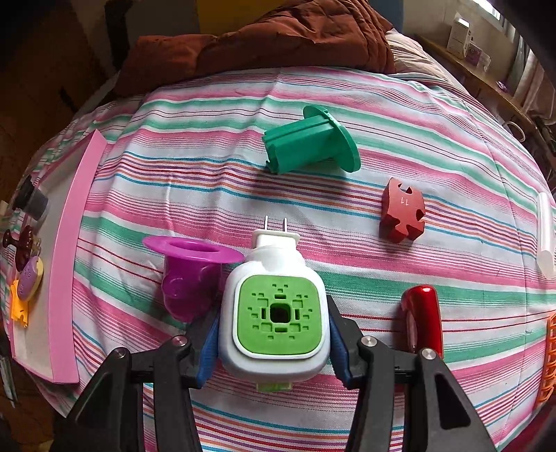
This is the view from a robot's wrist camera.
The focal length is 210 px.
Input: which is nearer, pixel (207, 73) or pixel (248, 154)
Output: pixel (248, 154)
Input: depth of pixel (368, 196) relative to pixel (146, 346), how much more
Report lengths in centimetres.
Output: 3.7
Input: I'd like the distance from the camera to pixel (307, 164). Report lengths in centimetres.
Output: 16.2
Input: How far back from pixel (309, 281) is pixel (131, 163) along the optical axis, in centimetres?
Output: 7.8
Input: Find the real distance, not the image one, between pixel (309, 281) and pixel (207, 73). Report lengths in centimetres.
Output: 32.6
